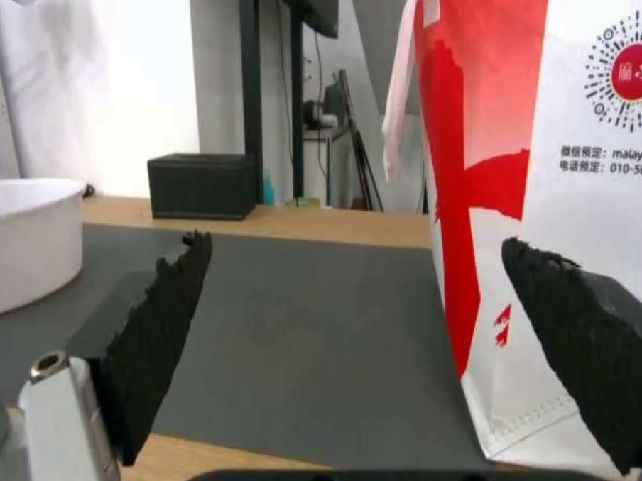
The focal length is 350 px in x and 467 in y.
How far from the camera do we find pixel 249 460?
260 millimetres

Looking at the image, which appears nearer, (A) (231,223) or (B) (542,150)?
(B) (542,150)

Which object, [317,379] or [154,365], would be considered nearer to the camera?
[154,365]

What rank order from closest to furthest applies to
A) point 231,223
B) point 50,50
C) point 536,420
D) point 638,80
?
1. point 638,80
2. point 536,420
3. point 231,223
4. point 50,50

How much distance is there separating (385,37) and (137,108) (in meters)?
1.256

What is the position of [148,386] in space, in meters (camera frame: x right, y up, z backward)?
(-0.045, -0.028, -0.089)

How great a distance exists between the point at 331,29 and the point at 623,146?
4.512 ft

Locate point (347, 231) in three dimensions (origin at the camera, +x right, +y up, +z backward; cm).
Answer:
(5.5, 1.4, -70.4)

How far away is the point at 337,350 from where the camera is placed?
37.4cm

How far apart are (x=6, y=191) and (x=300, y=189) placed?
110.2cm

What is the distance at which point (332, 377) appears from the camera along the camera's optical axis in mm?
337

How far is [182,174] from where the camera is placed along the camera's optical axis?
730mm

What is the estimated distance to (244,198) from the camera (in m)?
0.759

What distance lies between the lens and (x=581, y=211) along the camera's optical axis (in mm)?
199

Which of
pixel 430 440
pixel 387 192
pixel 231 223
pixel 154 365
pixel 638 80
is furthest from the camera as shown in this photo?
pixel 387 192

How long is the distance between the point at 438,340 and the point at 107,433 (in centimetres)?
36.6

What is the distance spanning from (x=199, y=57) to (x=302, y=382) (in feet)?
2.469

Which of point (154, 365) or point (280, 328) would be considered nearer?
point (154, 365)

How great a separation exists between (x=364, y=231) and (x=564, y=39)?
20.71 inches

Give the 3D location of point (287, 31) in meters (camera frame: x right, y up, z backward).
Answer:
(-0.144, 0.675, -1.482)

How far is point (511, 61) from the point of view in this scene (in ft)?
0.648

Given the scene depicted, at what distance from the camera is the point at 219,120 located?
3.198 ft

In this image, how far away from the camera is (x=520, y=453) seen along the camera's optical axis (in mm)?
237
